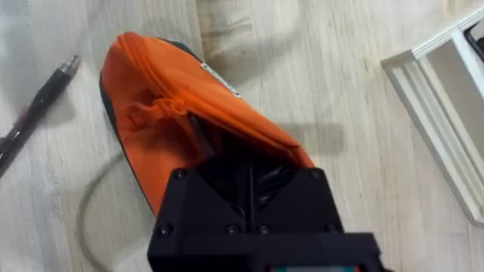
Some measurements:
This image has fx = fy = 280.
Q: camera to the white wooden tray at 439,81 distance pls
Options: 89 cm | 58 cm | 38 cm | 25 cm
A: 25 cm
